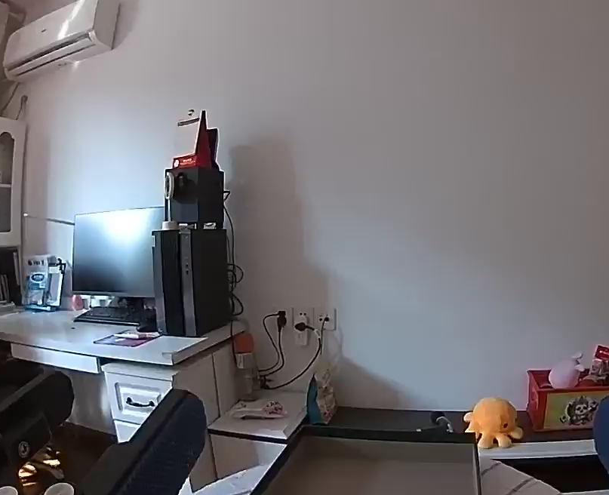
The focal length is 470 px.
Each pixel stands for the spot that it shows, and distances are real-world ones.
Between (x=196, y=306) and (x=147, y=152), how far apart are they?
0.84 meters

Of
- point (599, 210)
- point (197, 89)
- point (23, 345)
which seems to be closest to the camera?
point (599, 210)

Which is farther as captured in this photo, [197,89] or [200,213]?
[197,89]

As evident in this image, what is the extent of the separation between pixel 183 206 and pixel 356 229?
0.64 meters

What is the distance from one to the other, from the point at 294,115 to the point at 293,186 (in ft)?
0.93

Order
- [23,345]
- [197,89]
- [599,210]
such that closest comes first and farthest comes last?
1. [599,210]
2. [23,345]
3. [197,89]

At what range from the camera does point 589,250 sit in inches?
56.83

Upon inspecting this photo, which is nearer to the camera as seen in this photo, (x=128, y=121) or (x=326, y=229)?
(x=326, y=229)

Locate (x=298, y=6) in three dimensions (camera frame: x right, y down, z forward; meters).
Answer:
(-0.065, -1.019, 1.794)

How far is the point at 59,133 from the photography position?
220.2 cm

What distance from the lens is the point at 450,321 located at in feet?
5.24

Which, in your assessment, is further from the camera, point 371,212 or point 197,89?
point 197,89

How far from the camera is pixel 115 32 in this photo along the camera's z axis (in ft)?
6.90

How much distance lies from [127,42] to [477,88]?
5.519ft

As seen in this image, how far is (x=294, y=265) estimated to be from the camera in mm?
1775

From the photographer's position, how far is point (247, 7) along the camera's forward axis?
1.87 meters

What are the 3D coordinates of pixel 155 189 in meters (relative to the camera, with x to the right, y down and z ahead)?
(-0.663, -0.256, 1.975)

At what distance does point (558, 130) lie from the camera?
4.863 ft

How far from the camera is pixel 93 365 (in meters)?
1.42

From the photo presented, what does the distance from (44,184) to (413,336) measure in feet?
6.65

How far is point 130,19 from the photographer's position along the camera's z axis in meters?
2.08

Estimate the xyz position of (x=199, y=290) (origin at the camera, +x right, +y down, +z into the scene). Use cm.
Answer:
(-36.6, 14.6, 158.0)

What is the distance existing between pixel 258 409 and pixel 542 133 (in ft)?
4.74
